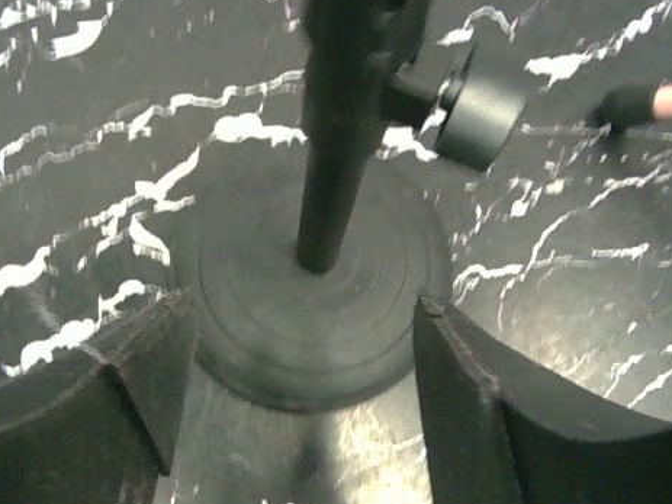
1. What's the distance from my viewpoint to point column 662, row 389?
260 millimeters
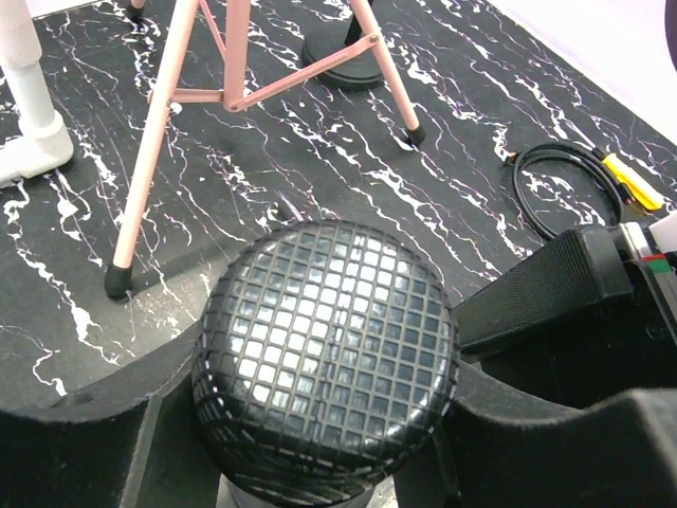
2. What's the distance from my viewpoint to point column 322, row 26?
581 millimeters
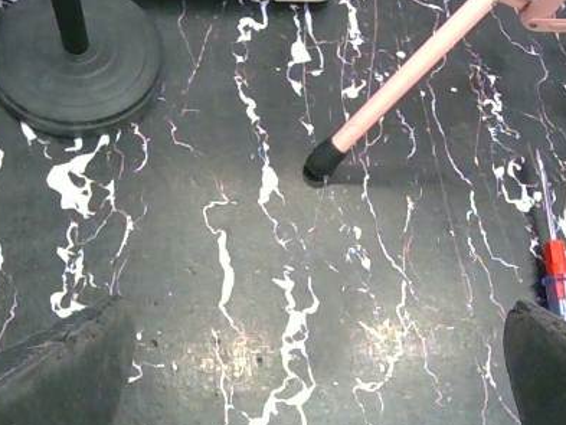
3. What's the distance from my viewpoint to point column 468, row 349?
404 millimeters
